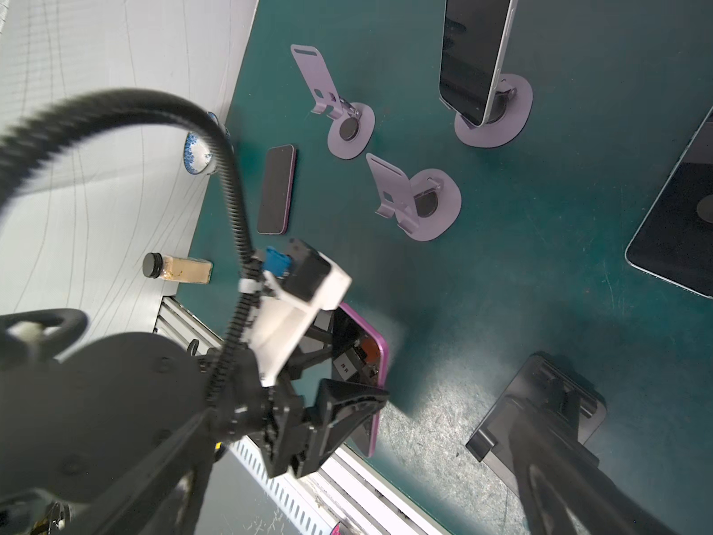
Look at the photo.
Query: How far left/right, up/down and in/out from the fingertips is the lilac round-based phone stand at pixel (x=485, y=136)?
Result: 14.8 cm to the right, 5.1 cm up, 31.8 cm forward
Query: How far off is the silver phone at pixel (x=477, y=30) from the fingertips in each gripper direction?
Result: 9.7 cm to the right, 13.6 cm up, 24.6 cm forward
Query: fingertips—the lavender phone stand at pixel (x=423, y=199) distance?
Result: 31.9 cm
